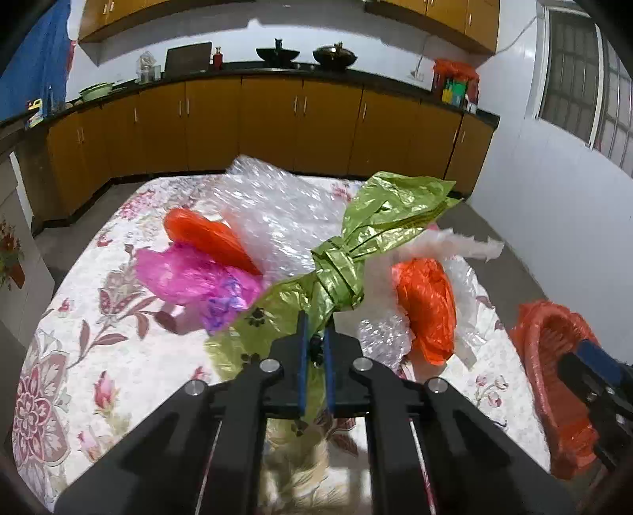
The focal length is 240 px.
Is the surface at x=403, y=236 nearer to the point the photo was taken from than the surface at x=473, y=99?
Yes

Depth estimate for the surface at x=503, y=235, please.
1463mm or so.

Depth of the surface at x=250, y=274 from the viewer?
Its depth is about 192mm.

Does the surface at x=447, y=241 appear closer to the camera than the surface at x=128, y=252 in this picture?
Yes

